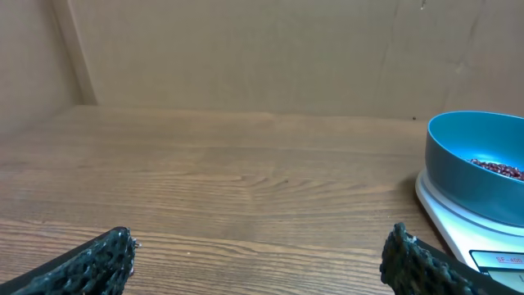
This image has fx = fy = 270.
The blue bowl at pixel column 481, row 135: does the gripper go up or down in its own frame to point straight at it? Down
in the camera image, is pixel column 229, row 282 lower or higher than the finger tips Lower
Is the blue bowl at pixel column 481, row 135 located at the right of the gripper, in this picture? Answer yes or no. Yes
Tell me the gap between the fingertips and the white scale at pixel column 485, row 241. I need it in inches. Roughly 11.6 in
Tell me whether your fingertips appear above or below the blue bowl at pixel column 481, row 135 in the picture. Below
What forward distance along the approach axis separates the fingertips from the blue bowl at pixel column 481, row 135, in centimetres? Roughly 25.9 cm
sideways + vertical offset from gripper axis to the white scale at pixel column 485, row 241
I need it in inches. Right by 9.0 in, down by 5.2 in
